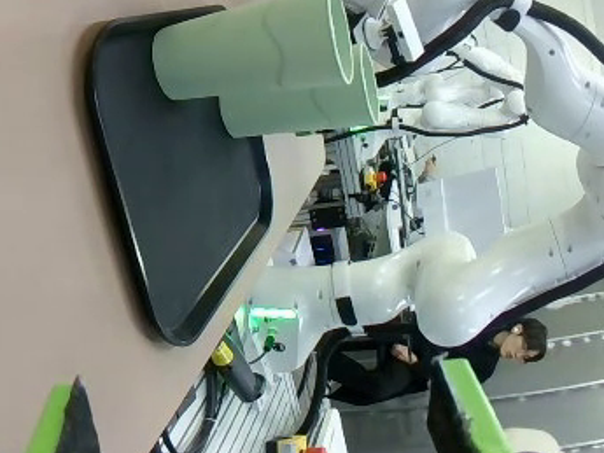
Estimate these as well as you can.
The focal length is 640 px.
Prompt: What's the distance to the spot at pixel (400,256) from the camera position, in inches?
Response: About 41.4 inches.

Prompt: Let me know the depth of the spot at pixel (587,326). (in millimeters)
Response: About 4578 millimeters.

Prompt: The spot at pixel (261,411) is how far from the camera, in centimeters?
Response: About 109.0 centimeters.

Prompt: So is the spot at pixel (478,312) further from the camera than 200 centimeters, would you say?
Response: No.

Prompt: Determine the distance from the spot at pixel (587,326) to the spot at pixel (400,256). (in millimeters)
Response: About 4151 millimeters.

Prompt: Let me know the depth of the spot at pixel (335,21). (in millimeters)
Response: About 508 millimeters.

